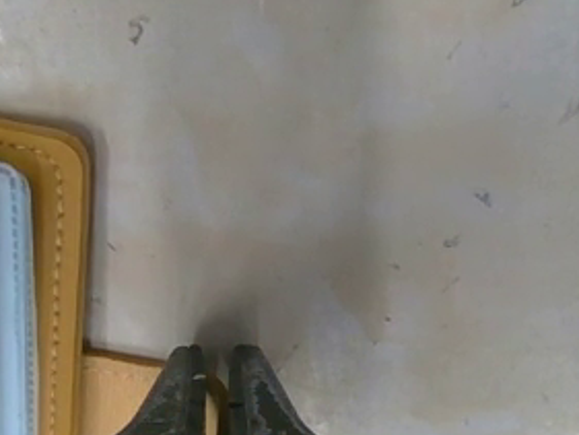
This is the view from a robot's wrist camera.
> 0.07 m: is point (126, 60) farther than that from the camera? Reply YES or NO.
YES.
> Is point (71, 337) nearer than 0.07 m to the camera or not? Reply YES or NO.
NO.
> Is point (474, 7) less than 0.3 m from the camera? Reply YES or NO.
YES.
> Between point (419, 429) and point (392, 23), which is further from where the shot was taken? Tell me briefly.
point (419, 429)
